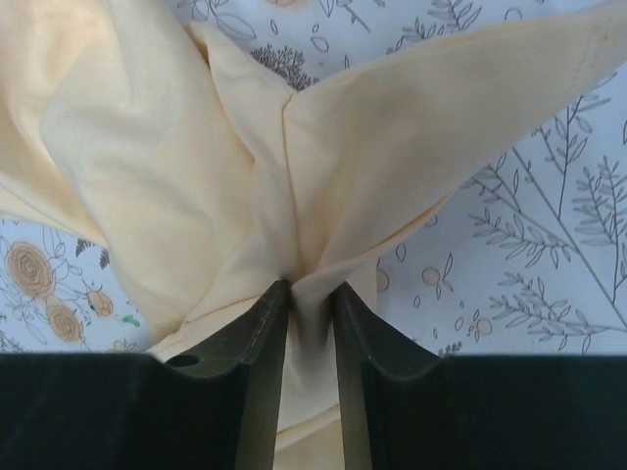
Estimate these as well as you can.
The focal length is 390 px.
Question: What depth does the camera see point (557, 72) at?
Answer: Its depth is about 13.2 cm.

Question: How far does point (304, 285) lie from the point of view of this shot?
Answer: Maybe 13.4 cm.

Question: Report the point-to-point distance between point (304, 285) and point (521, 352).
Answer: Roughly 11.3 cm in a straight line.

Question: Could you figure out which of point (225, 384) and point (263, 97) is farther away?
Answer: Point (263, 97) lies farther out.

